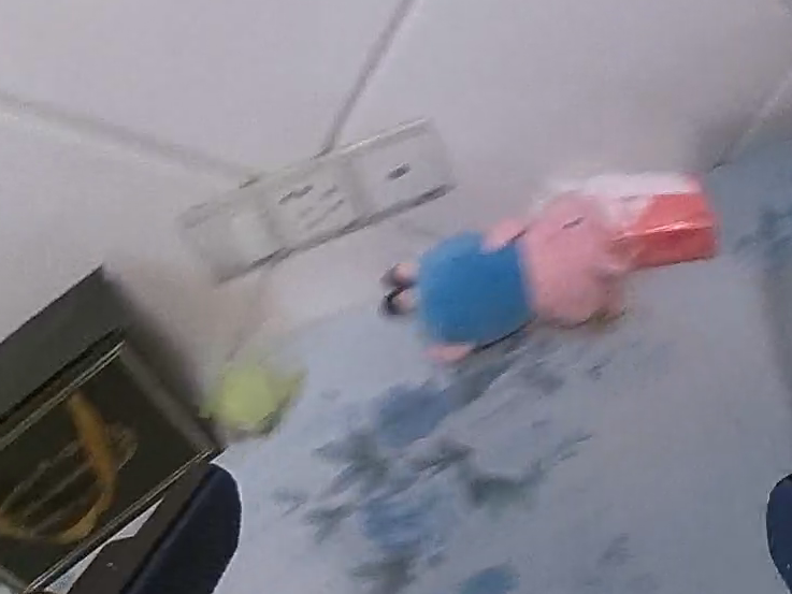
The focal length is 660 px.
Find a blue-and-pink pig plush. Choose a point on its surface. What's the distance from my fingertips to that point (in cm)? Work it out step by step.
Where the fingertips would meet: at (494, 450), depth: about 13.1 cm
Blue-and-pink pig plush: at (512, 284), depth: about 58.6 cm
Ahead = object depth - fingertip depth = 58.6 - 13.1 = 45.5 cm
Right of the fingertips: about 1.5 cm
Down from the fingertips: about -3.0 cm
Distance = sqrt(ahead^2 + right^2 + down^2) = sqrt(45.5^2 + 1.5^2 + (-3.0)^2) = 45.6 cm
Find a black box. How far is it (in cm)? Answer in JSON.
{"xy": [53, 449], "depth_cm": 45.1}
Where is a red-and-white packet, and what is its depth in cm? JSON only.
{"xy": [656, 219], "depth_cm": 63.5}
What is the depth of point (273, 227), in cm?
60.9
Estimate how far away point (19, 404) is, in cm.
42.0
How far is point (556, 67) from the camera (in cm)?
61.6
